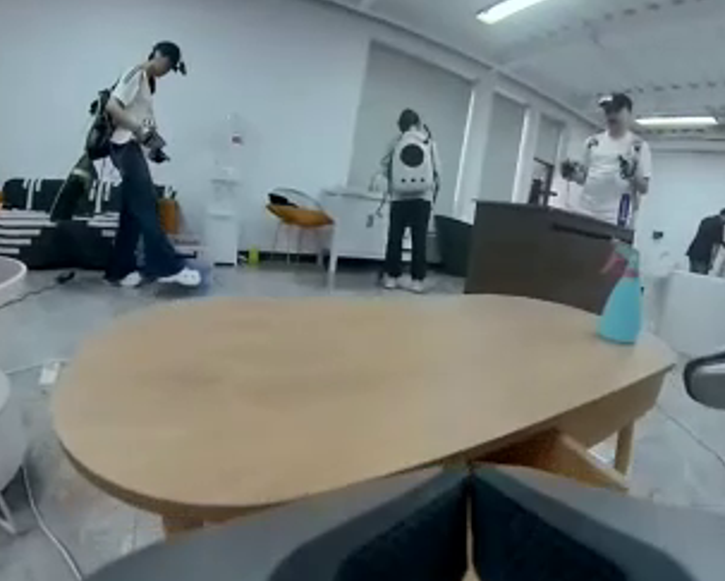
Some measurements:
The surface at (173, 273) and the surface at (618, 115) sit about 2.8 m from each other.
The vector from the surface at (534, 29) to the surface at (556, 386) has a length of 4.2 m.
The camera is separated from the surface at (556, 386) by 0.4 m.
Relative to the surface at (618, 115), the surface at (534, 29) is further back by 1.5 m.
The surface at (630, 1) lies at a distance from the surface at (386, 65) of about 2.5 m.
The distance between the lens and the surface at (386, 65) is 3.7 m.
